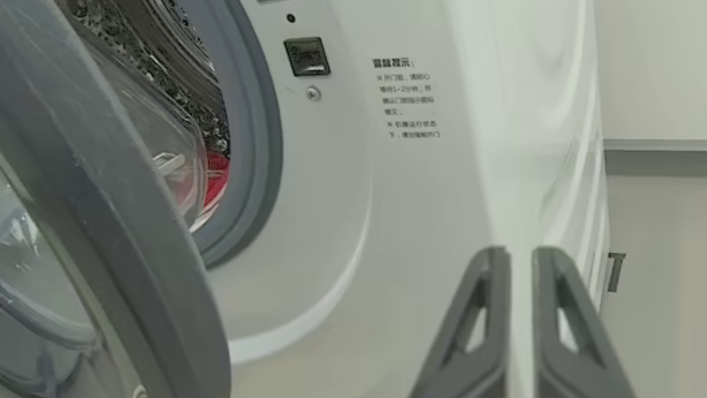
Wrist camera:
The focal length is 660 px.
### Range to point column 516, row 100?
Approximately 39.5 cm.

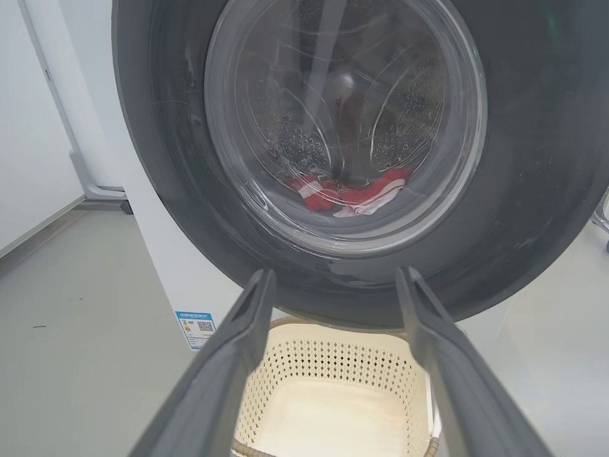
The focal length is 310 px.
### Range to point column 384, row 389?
Approximately 47.5 cm.

